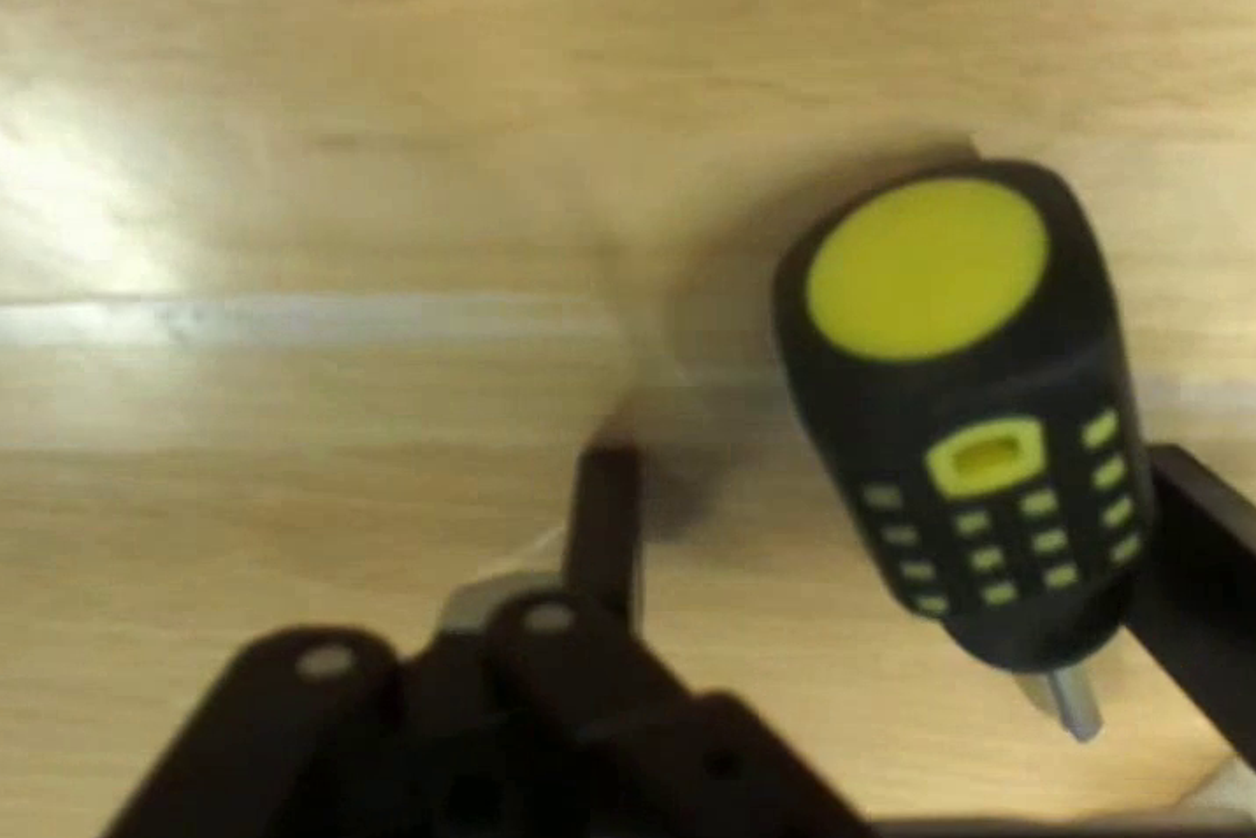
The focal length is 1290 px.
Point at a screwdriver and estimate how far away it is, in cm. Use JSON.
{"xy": [967, 415], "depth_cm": 12.4}
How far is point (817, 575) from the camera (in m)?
0.18
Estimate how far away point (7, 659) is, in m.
0.19
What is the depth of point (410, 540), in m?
0.17
